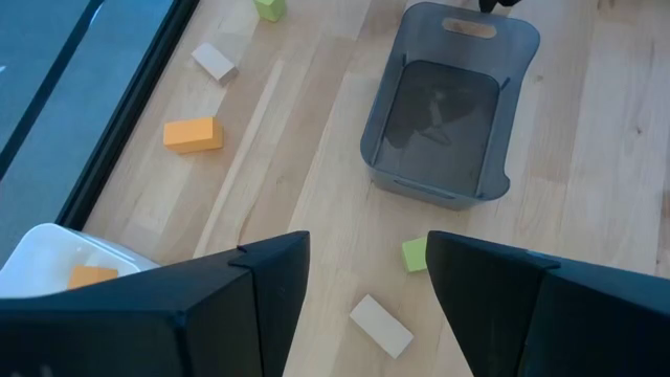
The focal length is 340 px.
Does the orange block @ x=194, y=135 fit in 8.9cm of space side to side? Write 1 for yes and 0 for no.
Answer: 1
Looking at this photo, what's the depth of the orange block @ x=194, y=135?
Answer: 40cm
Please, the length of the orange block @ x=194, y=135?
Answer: 7cm
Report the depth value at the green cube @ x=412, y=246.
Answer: 34cm
